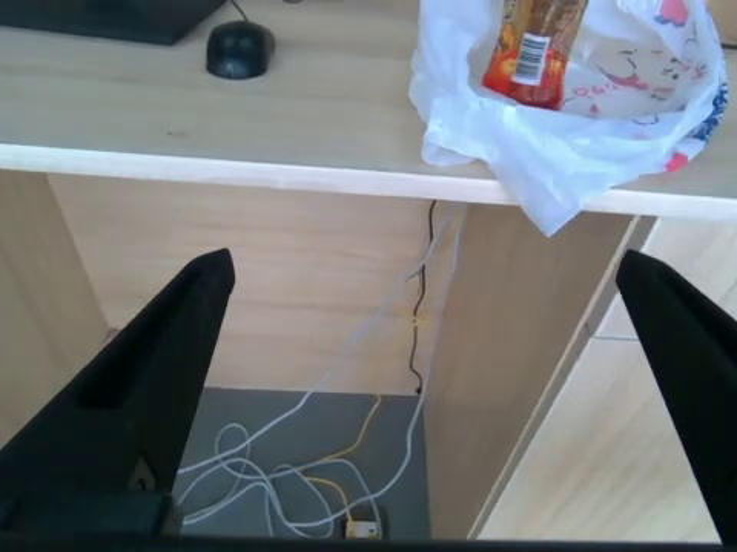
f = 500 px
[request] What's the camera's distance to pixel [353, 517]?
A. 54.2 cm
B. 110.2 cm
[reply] B
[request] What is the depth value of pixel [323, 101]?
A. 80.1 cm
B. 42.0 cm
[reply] B
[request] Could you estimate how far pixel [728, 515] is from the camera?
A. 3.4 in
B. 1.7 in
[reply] A
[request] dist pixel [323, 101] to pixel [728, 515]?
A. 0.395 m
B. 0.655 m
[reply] A
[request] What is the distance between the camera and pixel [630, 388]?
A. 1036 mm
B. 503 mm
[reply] B
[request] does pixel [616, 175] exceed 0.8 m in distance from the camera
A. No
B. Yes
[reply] A
